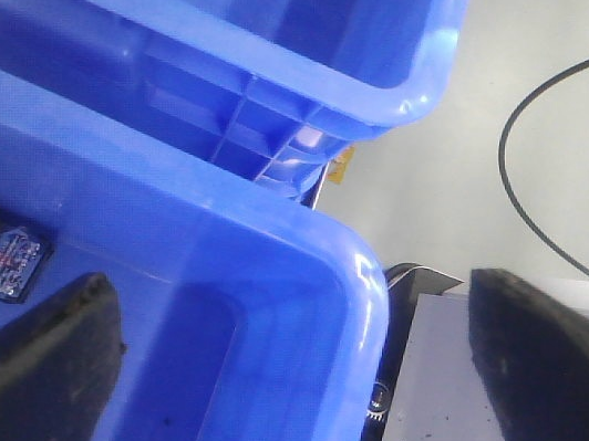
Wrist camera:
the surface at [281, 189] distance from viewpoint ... 31.4 centimeters
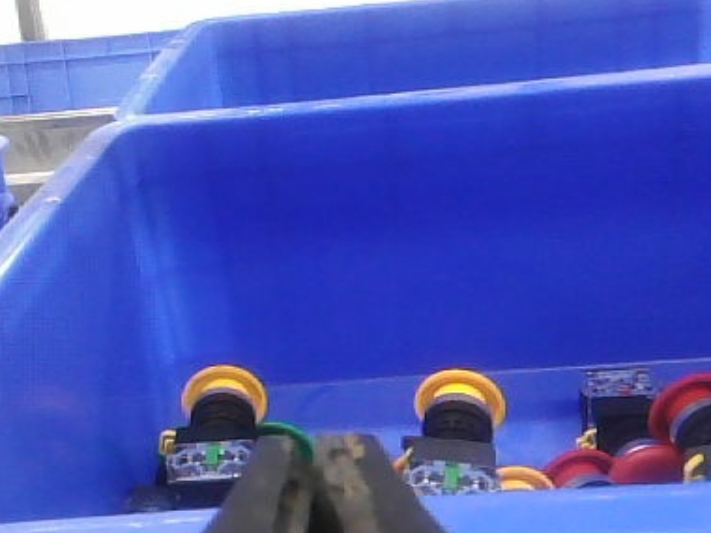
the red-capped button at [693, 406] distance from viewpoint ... 38.7 centimeters
